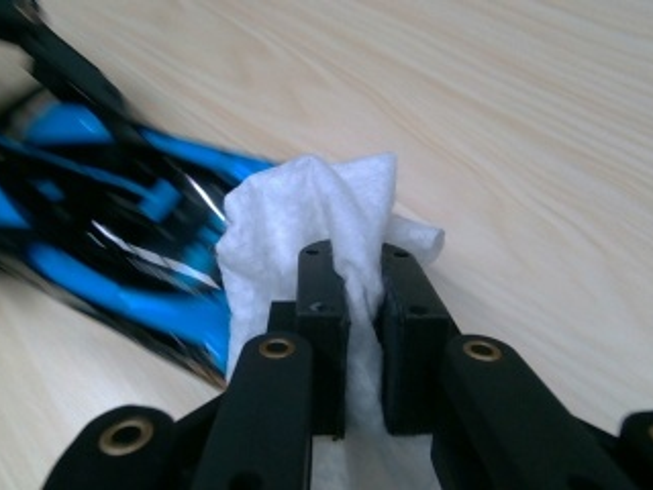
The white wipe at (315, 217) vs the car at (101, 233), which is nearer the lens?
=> the white wipe
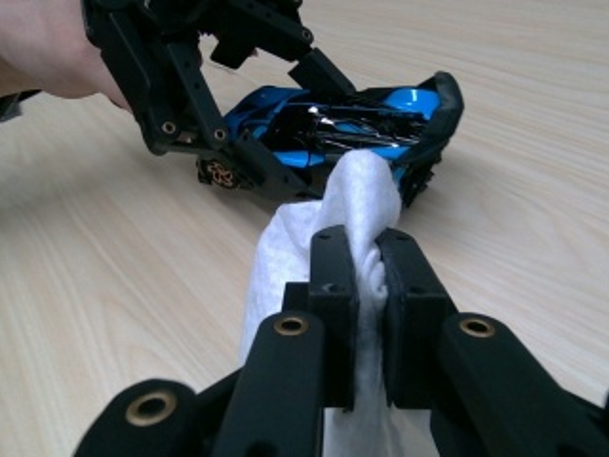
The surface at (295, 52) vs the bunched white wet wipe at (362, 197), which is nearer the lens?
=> the bunched white wet wipe at (362, 197)
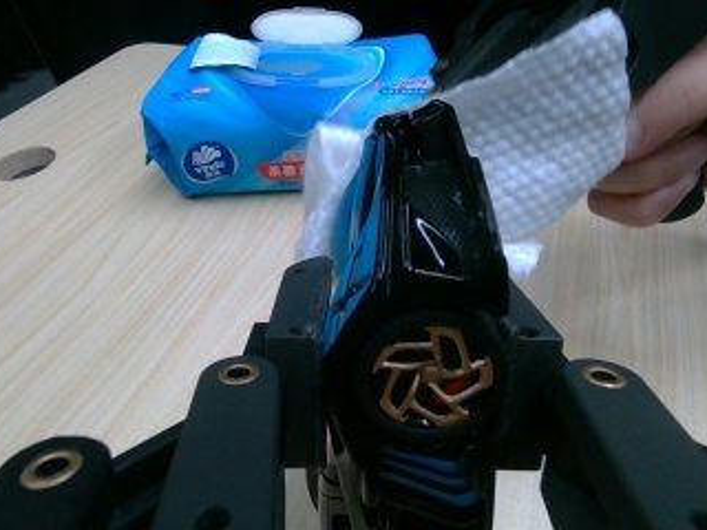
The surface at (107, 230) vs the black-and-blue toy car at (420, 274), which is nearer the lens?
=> the black-and-blue toy car at (420, 274)
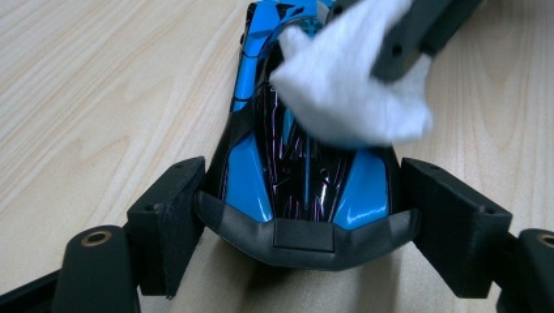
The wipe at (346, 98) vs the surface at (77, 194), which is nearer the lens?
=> the wipe at (346, 98)
